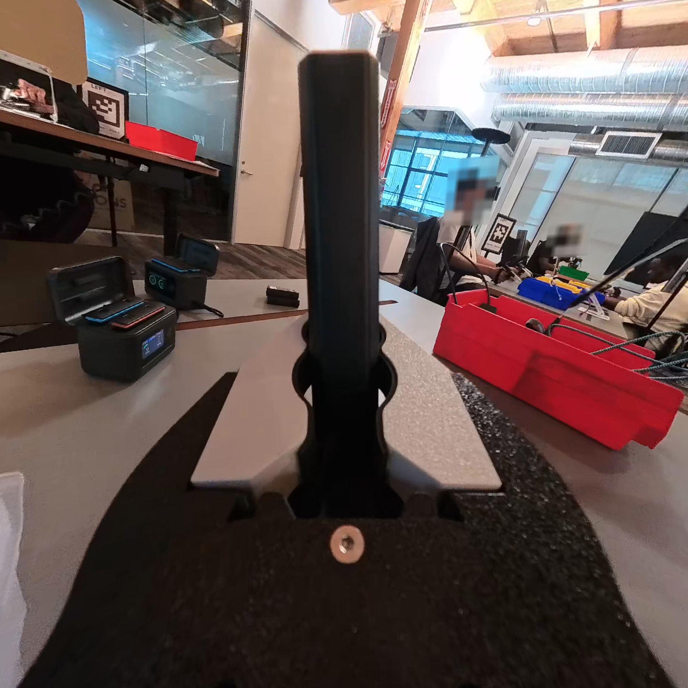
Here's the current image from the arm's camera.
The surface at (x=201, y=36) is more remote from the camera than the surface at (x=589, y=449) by 8.1 feet.
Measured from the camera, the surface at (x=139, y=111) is 9.0 feet away.
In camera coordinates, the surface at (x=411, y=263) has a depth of 7.4 feet.
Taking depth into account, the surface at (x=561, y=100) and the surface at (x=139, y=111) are 17.5 feet apart.
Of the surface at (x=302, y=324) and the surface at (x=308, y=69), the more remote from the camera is the surface at (x=302, y=324).
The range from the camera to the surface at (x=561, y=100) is 13.4 feet.
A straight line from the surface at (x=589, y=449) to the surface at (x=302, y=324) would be 1.4 feet long.
